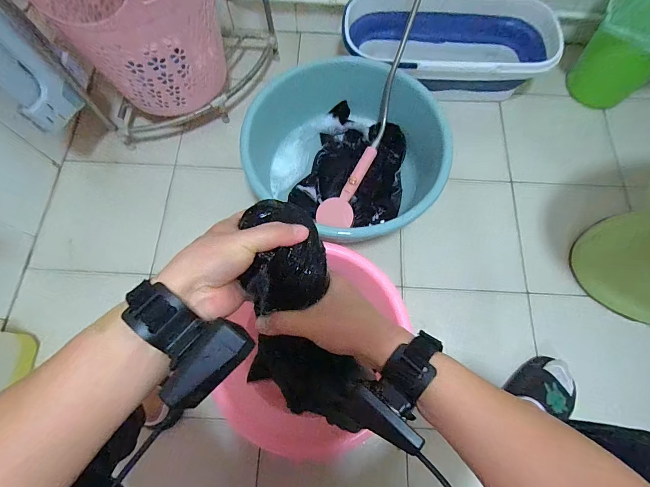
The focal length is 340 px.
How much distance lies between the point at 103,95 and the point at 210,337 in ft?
3.540

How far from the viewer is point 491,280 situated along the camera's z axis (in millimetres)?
818

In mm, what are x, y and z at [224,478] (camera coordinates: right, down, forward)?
(-198, 465, 665)

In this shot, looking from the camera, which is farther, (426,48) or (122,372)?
(426,48)

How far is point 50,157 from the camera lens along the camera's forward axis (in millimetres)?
860

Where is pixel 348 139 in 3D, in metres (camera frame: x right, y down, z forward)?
(0.066, -0.281, 0.922)

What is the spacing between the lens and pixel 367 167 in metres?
0.825

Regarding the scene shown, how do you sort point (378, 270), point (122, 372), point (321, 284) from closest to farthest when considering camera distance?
1. point (122, 372)
2. point (321, 284)
3. point (378, 270)

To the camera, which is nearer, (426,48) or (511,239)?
(511,239)

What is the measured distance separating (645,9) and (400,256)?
77.0 centimetres

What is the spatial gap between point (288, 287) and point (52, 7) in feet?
2.780

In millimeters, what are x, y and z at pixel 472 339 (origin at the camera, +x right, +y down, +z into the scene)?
(335, 219, 764)

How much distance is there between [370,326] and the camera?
0.297 meters

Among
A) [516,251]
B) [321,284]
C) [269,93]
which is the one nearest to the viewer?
[321,284]

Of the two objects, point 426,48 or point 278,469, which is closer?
point 278,469

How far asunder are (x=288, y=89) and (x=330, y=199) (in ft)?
0.890

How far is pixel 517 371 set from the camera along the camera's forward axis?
2.335 ft

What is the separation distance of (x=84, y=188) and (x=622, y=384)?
1408 mm

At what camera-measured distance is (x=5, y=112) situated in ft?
2.444

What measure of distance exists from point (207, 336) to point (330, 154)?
27.33 inches

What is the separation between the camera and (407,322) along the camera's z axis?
2.090 ft

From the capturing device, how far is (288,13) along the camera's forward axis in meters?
1.000

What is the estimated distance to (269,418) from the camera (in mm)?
713
